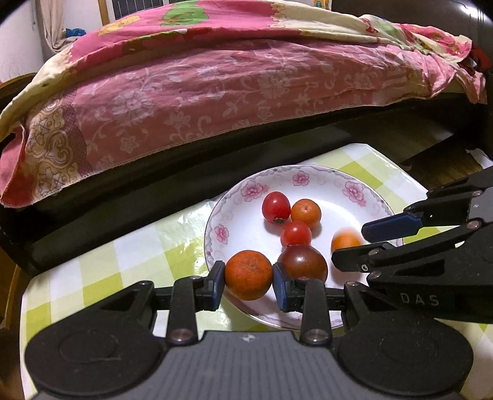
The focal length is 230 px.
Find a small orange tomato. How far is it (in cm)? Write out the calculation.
Position in the image: (305, 210)
Edges: (292, 206), (321, 218)
Span in pixels = sqrt((321 - 292)**2 + (218 - 206)**2) = 31 px
Actual span ~ 3.1 cm
Depth = focal length * actual span / span in pixels = 230 * 3.1 / 31 = 23.0 cm
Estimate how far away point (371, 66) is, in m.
0.27
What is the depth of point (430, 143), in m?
0.48
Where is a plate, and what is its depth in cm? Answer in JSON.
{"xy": [237, 227], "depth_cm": 23.1}
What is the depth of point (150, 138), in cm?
21.9
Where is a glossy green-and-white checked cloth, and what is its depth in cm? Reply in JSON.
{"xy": [163, 252], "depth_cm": 23.1}
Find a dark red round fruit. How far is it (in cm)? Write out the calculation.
Position in the image: (276, 207)
Edges: (262, 207), (290, 207)
Span in pixels = 290 - 262 = 28 px
Actual span ~ 2.8 cm
Depth = focal length * actual span / span in pixels = 230 * 2.8 / 28 = 23.0 cm
